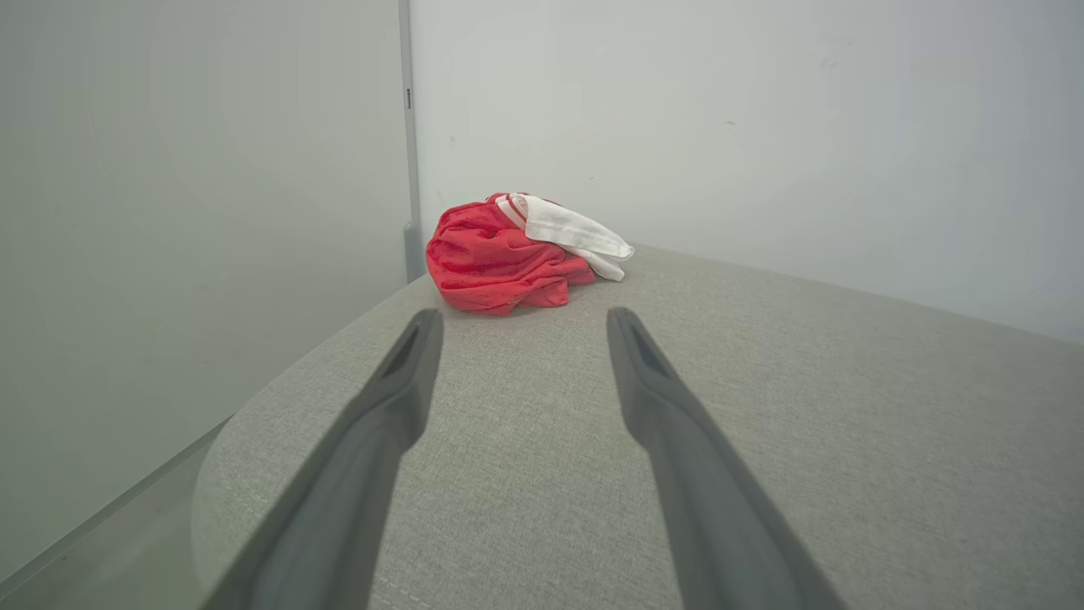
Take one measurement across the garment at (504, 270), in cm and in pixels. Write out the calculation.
Physical span ≈ 13.0 cm
Edges: (440, 218), (548, 306)
Span in pixels = √((548 − 440)² + (306 − 218)²) = 139 px
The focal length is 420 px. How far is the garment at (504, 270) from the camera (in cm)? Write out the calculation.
Depth = focal length × physical span / span in pixels = 420 × 13.0 / 139 = 39.3 cm
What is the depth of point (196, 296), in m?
0.55
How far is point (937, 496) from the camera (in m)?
0.23
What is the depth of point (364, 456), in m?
0.07
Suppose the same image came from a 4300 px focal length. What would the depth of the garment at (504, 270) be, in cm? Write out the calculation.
Depth = focal length × physical span / span in pixels = 4300 × 13.0 / 139 = 402.2 cm
